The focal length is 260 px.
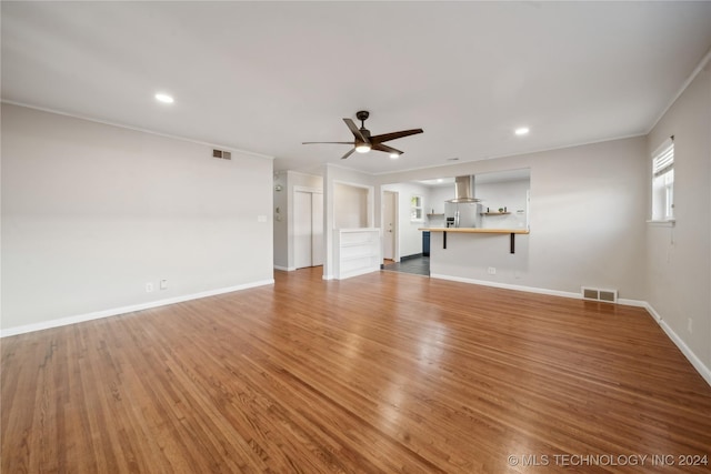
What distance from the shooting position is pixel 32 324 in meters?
2.96

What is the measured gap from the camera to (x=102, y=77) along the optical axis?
2.36 m

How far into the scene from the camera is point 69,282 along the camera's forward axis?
318cm

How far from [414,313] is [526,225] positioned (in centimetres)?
629

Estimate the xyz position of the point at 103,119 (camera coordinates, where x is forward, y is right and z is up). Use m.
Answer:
(3.31, -3.17, 1.48)

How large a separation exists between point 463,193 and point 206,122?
194 inches

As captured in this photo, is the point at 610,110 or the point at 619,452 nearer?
the point at 619,452

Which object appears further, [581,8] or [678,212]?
[678,212]

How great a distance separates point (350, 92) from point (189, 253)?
11.5ft

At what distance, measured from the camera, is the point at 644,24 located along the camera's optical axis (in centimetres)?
170

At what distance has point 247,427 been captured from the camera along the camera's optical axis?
1542 mm

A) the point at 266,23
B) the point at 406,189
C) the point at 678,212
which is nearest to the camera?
the point at 266,23

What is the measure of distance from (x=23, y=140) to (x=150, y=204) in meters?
1.28

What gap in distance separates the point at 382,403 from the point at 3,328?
4.08 m

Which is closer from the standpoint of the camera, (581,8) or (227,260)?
(581,8)

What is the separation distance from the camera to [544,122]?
3.36m

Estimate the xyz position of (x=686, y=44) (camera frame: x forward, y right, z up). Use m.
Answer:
(1.89, 2.38, 1.38)

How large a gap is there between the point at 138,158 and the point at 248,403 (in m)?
3.72

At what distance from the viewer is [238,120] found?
3348 millimetres

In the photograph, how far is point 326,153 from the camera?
16.0ft

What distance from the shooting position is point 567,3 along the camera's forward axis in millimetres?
1546

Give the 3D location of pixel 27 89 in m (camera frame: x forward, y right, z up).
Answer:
(2.57, -3.21, 1.45)

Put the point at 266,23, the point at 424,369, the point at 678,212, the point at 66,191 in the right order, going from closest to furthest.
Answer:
1. the point at 266,23
2. the point at 424,369
3. the point at 678,212
4. the point at 66,191
